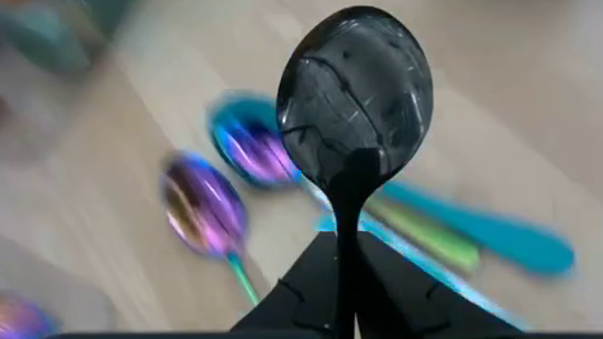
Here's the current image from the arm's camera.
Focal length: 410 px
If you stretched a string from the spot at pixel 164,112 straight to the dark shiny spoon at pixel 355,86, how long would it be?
Approximately 0.181 metres.
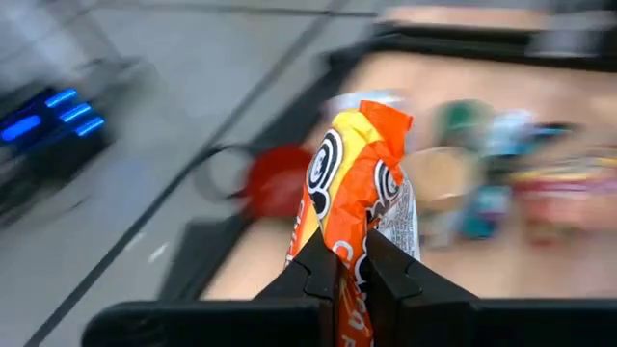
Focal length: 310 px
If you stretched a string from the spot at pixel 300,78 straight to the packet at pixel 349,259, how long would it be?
Approximately 2.130 metres.
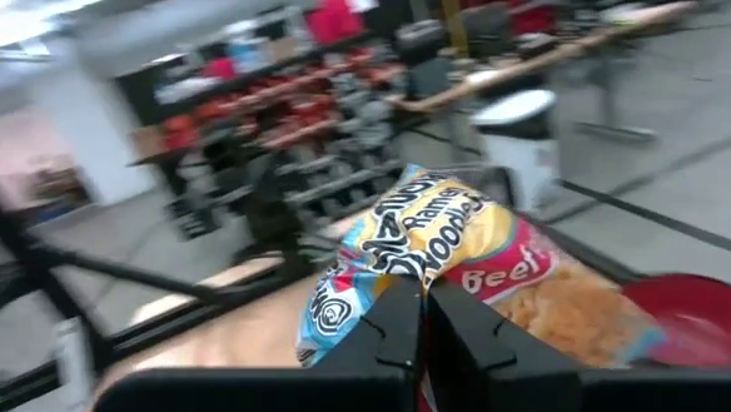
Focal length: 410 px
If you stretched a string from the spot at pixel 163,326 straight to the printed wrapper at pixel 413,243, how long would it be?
Approximately 0.781 metres.
